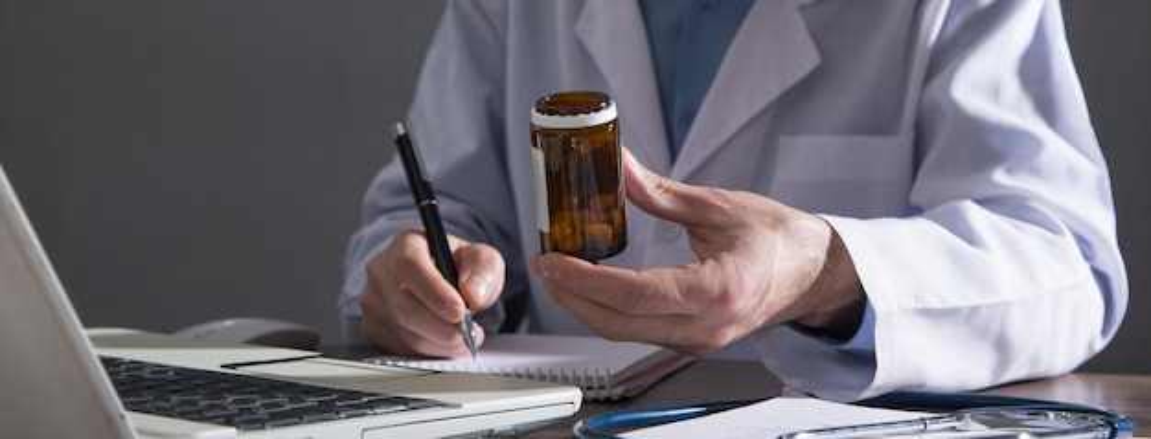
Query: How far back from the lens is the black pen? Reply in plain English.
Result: Measured from the camera, the black pen is 5.0ft away.
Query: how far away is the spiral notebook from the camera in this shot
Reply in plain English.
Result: The spiral notebook has a depth from the camera of 4.8ft.
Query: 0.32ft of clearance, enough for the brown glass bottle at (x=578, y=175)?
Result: Yes
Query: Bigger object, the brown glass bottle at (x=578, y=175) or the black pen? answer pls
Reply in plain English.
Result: By real-world size, the winner out of the brown glass bottle at (x=578, y=175) and the black pen is the black pen.
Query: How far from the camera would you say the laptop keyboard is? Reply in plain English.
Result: The laptop keyboard lies at roughly 4.1ft from the camera.
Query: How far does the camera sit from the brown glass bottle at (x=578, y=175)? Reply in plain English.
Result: Along the camera's viewing axis, the brown glass bottle at (x=578, y=175) is 4.2ft out.
